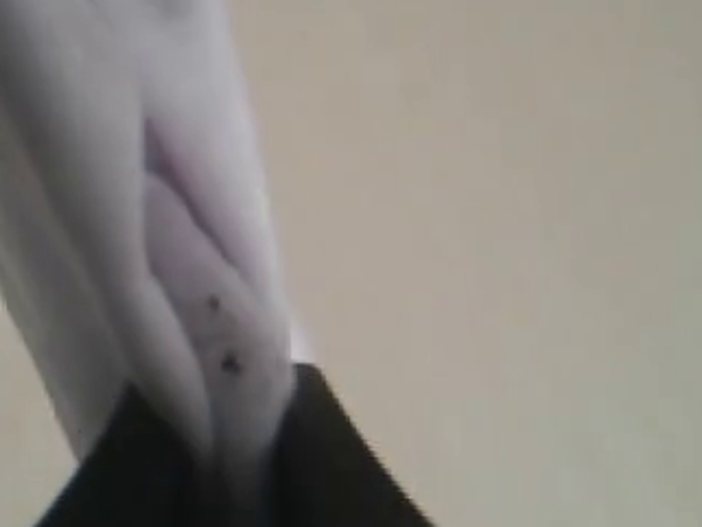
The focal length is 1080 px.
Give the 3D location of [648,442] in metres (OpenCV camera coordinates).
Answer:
(0.124, 0.074, 0.491)

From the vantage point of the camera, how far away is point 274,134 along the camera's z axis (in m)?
0.385

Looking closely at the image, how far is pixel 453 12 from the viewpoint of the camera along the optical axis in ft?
1.345

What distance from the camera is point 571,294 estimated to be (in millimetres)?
460

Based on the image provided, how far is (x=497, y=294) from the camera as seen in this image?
0.443 metres

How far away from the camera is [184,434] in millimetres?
99

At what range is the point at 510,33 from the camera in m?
0.424

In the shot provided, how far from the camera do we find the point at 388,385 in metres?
0.427

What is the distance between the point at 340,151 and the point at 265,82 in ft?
0.132

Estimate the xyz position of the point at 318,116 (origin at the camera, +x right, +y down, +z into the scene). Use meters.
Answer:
(-0.012, -0.053, 0.392)

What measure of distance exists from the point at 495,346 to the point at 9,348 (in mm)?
194

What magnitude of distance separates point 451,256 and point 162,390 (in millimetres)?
328

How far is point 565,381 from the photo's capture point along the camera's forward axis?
0.466 meters

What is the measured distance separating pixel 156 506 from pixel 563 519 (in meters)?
0.411

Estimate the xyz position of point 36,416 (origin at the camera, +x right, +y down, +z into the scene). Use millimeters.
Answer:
(-106, 52, 363)

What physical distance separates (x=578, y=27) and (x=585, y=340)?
5.05 inches

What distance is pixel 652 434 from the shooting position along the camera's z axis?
0.491 meters

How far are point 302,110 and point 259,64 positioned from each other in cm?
2.4
